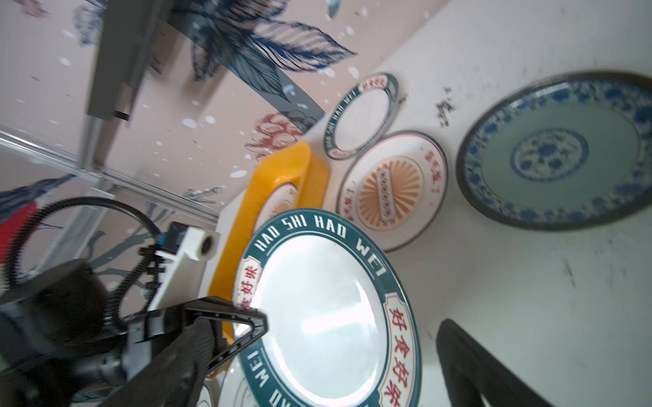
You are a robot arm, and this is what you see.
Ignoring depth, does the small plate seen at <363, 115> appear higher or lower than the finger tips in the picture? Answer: Higher
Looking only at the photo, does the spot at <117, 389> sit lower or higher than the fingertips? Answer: Lower
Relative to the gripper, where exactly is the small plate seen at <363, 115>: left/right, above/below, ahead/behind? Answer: Right by 3.2 in, up by 0.9 in and forward by 16.4 in
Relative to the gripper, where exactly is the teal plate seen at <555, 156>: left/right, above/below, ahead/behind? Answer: Right by 8.6 in, up by 1.0 in and forward by 5.7 in
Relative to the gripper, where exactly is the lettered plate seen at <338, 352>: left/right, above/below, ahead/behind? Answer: Right by 0.5 in, down by 3.9 in and forward by 2.0 in
